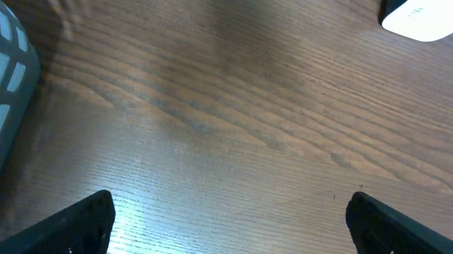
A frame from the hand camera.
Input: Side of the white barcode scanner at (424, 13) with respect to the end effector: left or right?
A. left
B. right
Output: B.
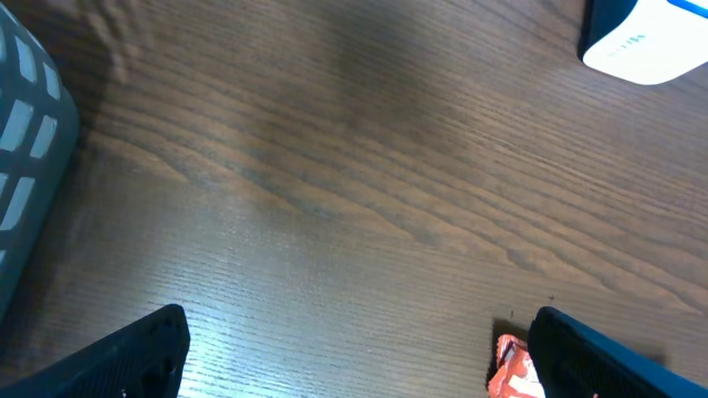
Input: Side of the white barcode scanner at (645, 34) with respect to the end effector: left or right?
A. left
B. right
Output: B.
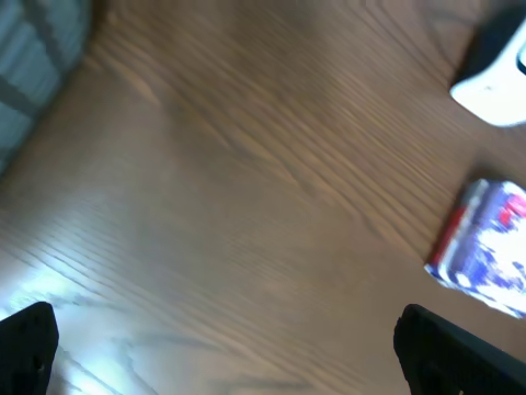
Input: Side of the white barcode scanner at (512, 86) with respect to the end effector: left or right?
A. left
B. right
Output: B.
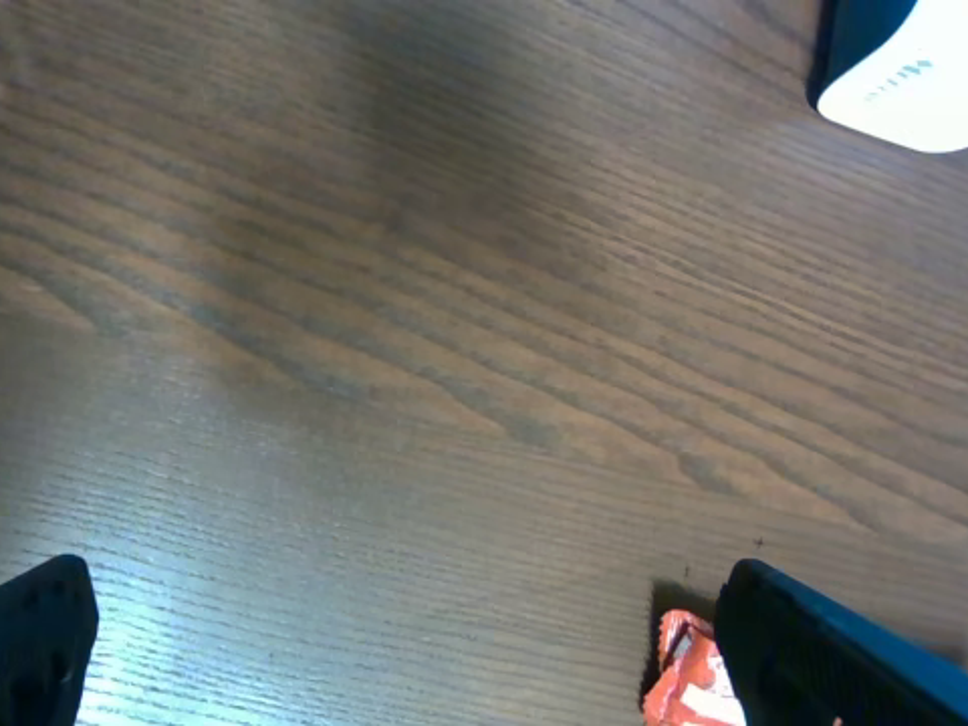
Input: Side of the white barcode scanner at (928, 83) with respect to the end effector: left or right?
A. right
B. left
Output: A.
